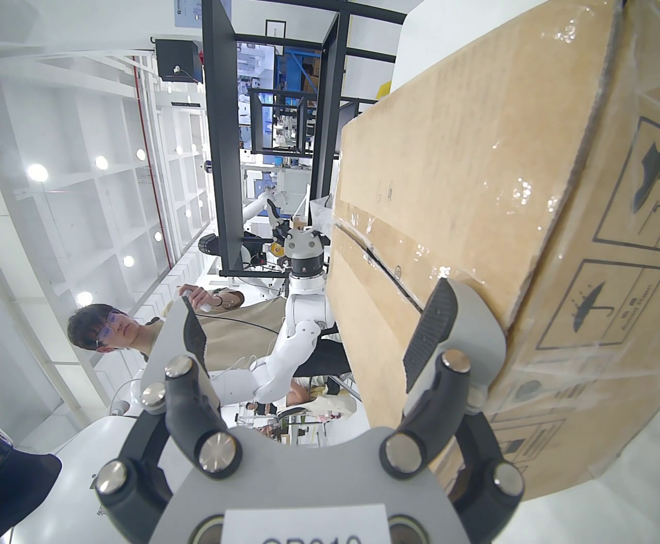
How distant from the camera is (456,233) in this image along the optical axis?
0.103 m

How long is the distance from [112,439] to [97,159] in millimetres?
5092

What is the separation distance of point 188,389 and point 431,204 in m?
0.124

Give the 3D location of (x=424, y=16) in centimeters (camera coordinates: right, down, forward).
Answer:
(18.2, -45.6, 39.9)

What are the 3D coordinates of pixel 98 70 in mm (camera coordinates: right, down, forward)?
(-3376, -3062, 3367)

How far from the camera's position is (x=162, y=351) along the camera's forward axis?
86 millimetres

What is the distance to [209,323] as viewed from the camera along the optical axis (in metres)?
1.144

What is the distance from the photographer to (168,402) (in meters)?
0.069

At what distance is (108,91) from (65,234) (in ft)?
7.615

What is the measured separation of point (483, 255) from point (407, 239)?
0.199 feet

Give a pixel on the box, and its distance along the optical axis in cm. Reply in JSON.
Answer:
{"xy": [464, 180], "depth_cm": 9.7}

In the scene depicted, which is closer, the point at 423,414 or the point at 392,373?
the point at 423,414

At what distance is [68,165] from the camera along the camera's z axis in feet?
10.932

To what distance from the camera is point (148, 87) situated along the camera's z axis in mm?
4024

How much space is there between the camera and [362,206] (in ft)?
0.746

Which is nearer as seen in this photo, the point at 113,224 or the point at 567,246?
the point at 567,246

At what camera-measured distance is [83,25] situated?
2.547m

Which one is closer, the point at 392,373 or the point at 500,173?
the point at 500,173
